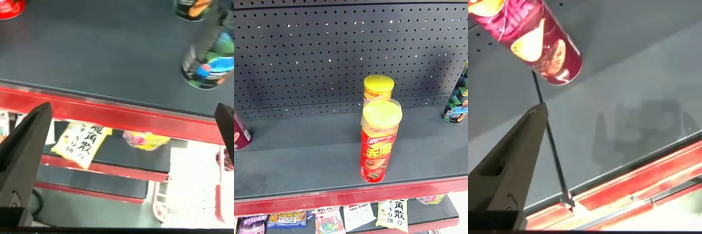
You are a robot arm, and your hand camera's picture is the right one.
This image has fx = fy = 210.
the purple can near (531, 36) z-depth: 24.0 cm
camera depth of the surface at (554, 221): 27.8 cm
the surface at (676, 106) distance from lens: 24.3 cm
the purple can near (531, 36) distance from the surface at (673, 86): 17.3 cm
